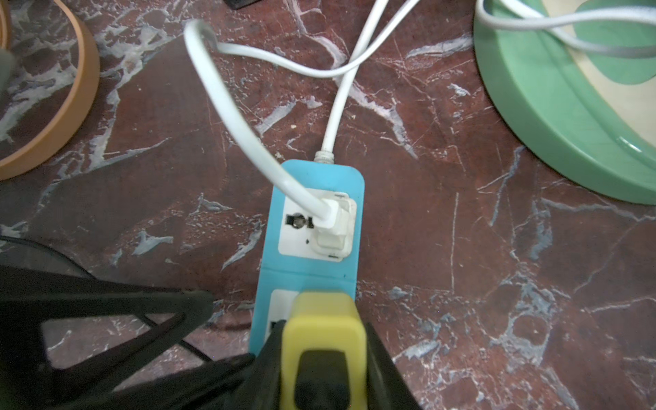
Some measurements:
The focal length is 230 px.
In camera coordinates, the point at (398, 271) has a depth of 5.8 in.
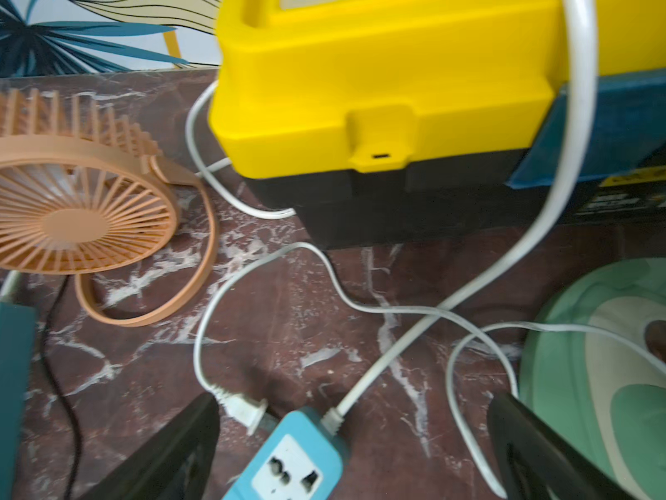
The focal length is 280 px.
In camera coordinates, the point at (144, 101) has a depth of 15.9 in.
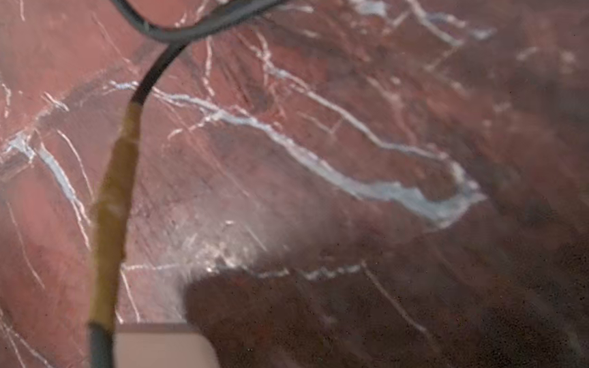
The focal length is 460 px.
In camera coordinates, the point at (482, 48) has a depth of 3.8 in.
